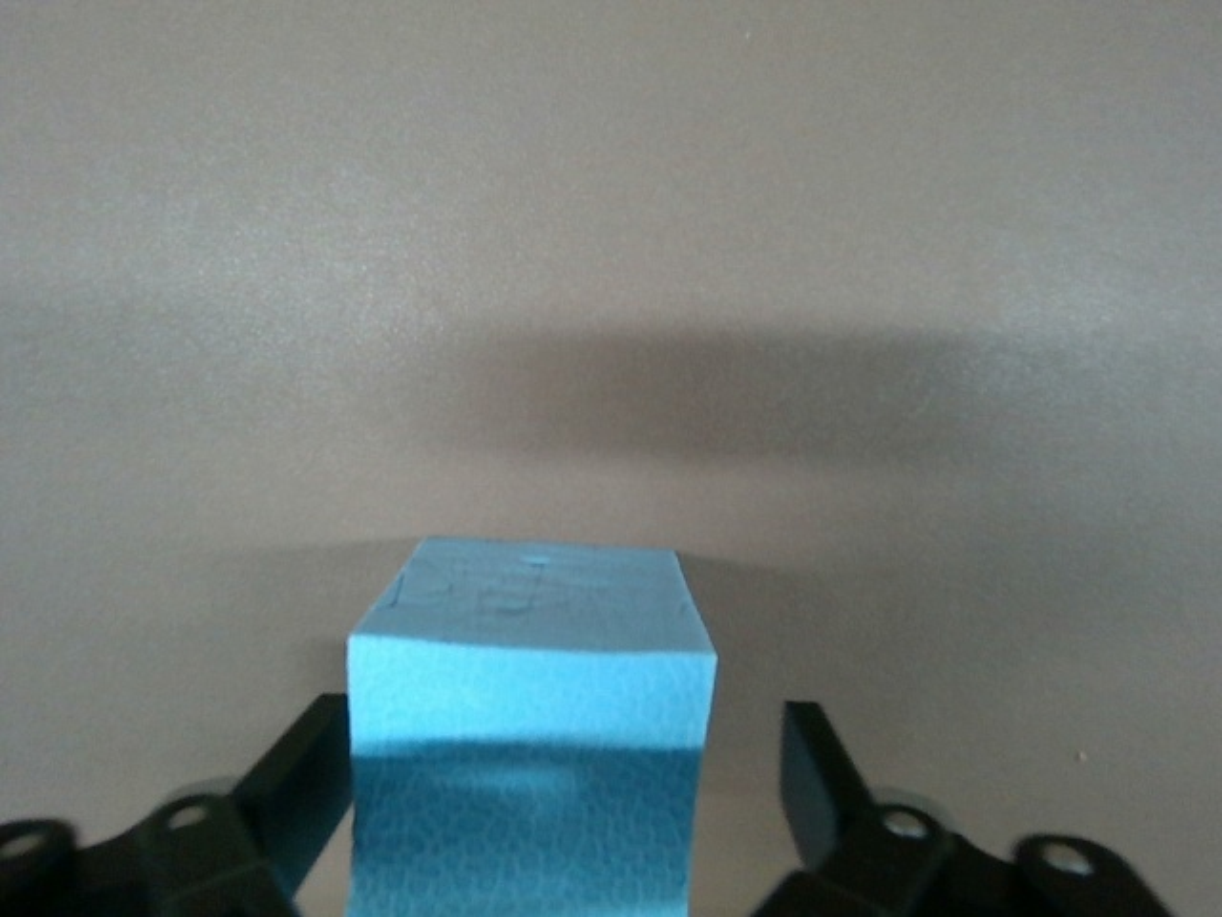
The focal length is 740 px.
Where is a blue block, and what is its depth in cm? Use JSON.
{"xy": [531, 679], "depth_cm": 11.3}
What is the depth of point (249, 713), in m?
0.175
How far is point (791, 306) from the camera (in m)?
0.168
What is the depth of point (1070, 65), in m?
0.163
